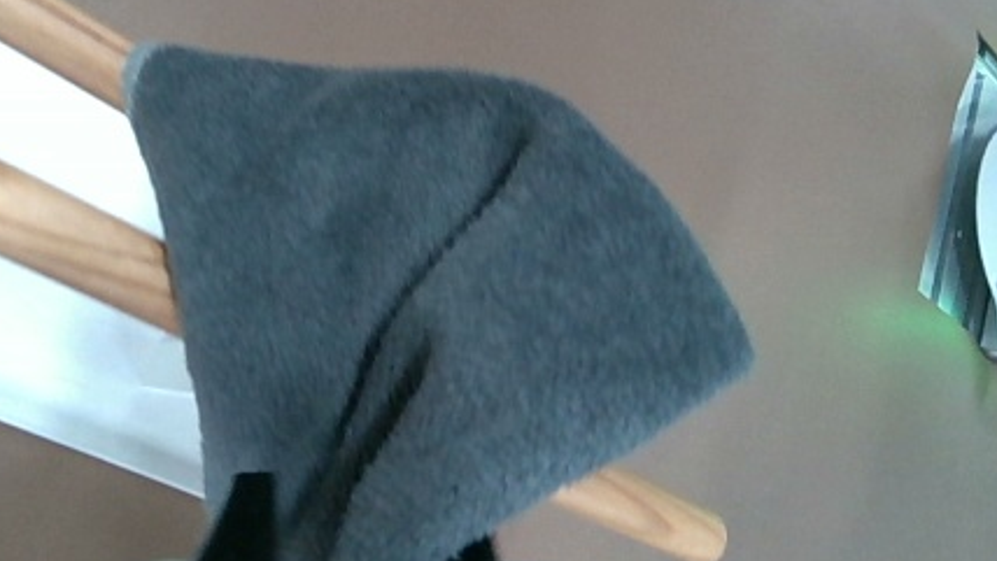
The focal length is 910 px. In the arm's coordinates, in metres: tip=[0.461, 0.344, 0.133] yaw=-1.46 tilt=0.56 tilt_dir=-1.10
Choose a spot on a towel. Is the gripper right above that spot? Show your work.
Towel: at (443, 301)
Going straight down, the gripper lands at: (164, 424)
Error right in the image: about 0.000 m
Error up in the image: about 0.041 m
Image right, in the arm's axes = (cos(yaw), sin(yaw)) = (cos(-1.46), sin(-1.46)) = (0.111, -0.994)
Image up, in the arm's axes = (-sin(yaw), cos(yaw)) = (0.994, 0.111)
Move = error right * image right + error up * image up = 0.000 * (0.111, -0.994) + 0.041 * (0.994, 0.111) = (0.041, 0.005) m
Target = tip + move = (0.461, 0.344) + (0.041, 0.005) = (0.502, 0.349) m
Distance to move = sqrt(0.041^2 + 0.005^2) = 0.041 m
Lined up (within 0.02 m)? 0.041 >= 0.02, so no
